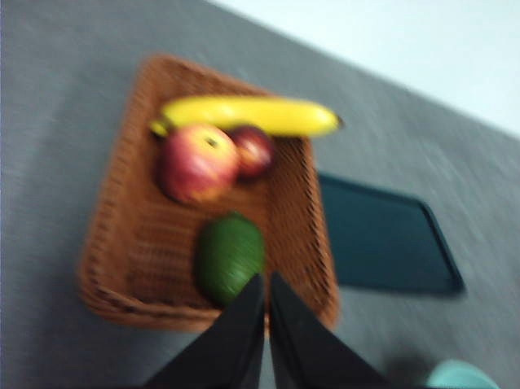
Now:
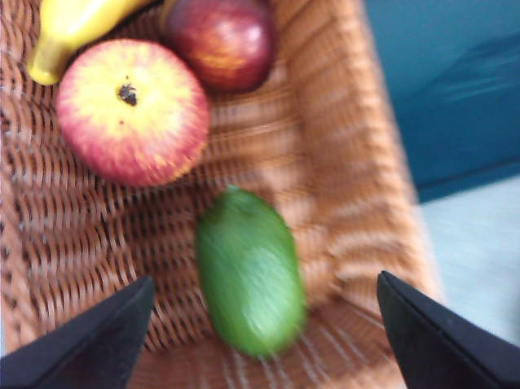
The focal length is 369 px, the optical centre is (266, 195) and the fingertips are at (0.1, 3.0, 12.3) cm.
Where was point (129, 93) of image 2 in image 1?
[211, 141]
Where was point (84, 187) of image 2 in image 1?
[150, 185]
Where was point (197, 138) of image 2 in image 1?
[228, 178]
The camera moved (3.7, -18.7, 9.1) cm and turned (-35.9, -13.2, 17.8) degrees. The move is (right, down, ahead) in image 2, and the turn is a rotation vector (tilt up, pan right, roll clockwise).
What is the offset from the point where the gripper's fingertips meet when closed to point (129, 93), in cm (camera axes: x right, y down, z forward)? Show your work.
In image 1: (211, 141)
Lens distortion: small
Corrected for the turn = (211, 141) rotated by (35.9, 13.2, -17.8) degrees = (230, -141)
Parallax in y = -141 − 93 = -234 px
Pixels from centre = -141 − 195 = -336 px
Depth = (focal length × move down − pixels from centre × move ahead) ÷ parallax = (369 × (-18.7) − (-336) × 9.1) ÷ (-234) = (-6900.3 − (-3057.6)) ÷ (-234) = -3842.7 ÷ (-234) = 16.4 cm
Right of the camera = (x − centre x) × depth ÷ focal length = (129 − 266) × 16.4 ÷ 369 = -6.1 cm
Down from the camera = (y − centre y) × depth ÷ focal length = (93 − 195) × 16.4 ÷ 369 = -4.5 cm
Offset = (right, down, depth) − fingertips = (-6.1, -4.5, 16.4) − (0.1, 3.0, 12.3) = (-6.2, -7.5, 4.1) cm
Between the fingers? no
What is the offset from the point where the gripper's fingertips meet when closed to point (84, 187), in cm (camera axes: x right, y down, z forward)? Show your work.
In image 1: (150, 185)
Lens distortion: small
Corrected for the turn = (150, 185) rotated by (35.9, 13.2, -17.8) degrees = (188, -43)
Parallax in y = -43 − 187 = -230 px
Pixels from centre = -43 − 195 = -238 px
Depth = (focal length × move down − pixels from centre × move ahead) ÷ parallax = (369 × (-18.7) − (-238) × 9.1) ÷ (-230) = (-6900.3 − (-2165.8)) ÷ (-230) = -4734.5 ÷ (-230) = 20.6 cm
Right of the camera = (x − centre x) × depth ÷ focal length = (84 − 266) × 20.6 ÷ 369 = -10.2 cm
Down from the camera = (y − centre y) × depth ÷ focal length = (187 − 195) × 20.6 ÷ 369 = -0.4 cm
Offset = (right, down, depth) − fingertips = (-10.2, -0.4, 20.6) − (0.1, 3.0, 12.3) = (-10.3, -3.4, 8.3) cm
Between the fingers? no
